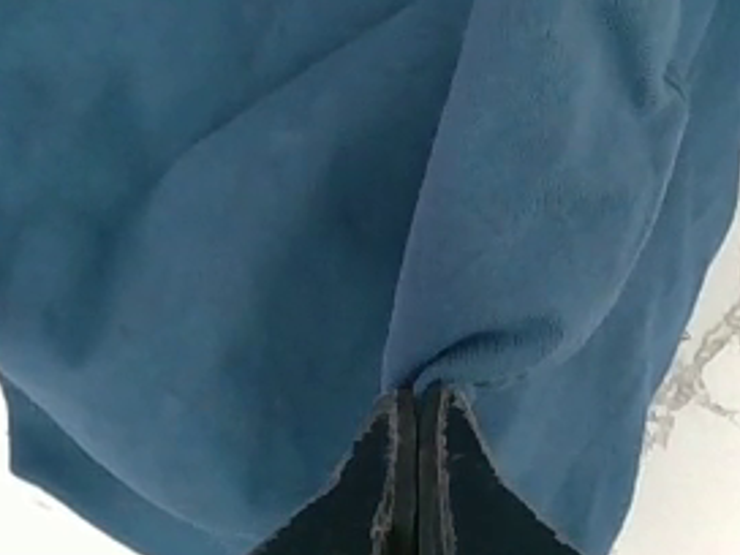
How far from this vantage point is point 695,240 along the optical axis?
0.720 ft

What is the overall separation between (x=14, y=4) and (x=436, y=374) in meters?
0.152

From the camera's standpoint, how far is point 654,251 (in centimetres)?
20.7

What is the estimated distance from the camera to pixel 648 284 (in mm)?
207

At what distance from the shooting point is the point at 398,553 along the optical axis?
94 mm

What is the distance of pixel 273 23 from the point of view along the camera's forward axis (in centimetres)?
24.2

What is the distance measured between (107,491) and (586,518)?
11.4 centimetres

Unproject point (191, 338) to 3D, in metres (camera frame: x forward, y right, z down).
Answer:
(0.230, -0.038, 0.013)

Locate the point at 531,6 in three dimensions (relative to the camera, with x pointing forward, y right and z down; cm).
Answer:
(15.4, 2.3, -3.9)

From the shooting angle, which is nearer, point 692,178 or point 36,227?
point 692,178

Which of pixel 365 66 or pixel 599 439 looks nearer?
pixel 599 439

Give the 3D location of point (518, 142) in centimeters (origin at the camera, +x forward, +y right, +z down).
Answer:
(15.4, 2.2, -2.0)

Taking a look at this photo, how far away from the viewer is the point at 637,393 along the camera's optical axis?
21.3 centimetres

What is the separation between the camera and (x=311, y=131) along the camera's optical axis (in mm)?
232

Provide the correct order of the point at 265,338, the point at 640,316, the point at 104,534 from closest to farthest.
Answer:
the point at 640,316, the point at 265,338, the point at 104,534

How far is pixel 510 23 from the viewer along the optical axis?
0.506ft

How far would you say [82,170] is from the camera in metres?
0.246

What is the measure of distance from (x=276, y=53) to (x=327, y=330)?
0.212 ft

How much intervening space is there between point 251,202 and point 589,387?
0.272 ft

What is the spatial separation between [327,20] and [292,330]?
7.0cm

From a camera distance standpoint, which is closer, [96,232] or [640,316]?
[640,316]

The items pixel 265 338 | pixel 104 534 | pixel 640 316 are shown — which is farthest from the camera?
pixel 104 534

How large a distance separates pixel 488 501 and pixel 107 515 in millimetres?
175
